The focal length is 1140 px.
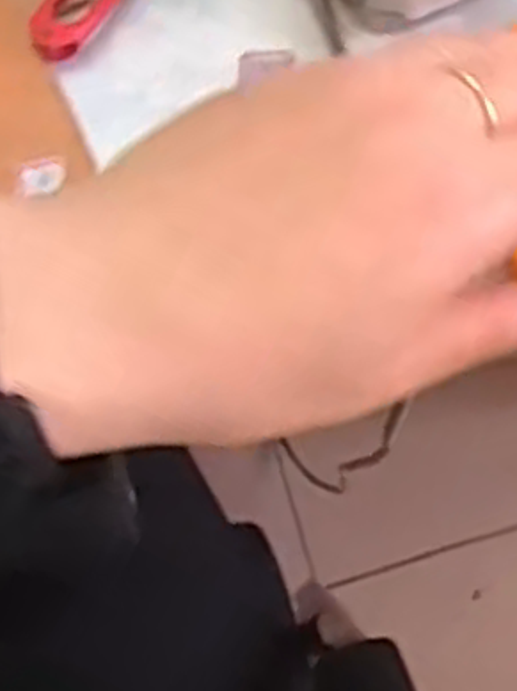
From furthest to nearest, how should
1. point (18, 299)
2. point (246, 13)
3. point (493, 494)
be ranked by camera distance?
1. point (493, 494)
2. point (246, 13)
3. point (18, 299)

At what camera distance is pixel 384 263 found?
231 mm

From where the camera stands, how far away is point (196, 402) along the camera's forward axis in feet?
0.779

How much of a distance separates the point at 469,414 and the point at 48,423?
81.4 cm

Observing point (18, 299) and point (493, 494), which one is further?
point (493, 494)

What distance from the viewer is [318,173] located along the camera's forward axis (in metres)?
0.232

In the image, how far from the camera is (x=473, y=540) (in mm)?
992

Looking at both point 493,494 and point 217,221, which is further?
point 493,494

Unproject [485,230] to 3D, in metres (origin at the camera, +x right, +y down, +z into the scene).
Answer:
(0.048, -0.024, 0.236)

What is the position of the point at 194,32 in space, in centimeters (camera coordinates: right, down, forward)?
(-2.2, -10.6, 37.8)

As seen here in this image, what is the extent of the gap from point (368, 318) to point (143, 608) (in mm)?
283

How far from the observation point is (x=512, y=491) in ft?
3.280

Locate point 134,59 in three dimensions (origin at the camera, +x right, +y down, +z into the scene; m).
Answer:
(-0.042, -0.095, 0.375)

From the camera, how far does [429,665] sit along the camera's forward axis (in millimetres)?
970

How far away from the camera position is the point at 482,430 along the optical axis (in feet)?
3.302

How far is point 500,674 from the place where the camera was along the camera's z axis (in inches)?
38.21

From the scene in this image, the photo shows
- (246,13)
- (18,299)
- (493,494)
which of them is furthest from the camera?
(493,494)

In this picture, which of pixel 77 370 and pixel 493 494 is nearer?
pixel 77 370

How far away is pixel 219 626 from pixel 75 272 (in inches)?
12.82

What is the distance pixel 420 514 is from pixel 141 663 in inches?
21.64

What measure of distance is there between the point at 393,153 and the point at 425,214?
0.047 feet

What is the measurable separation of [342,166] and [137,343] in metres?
0.055

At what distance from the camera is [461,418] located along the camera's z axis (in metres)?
1.007
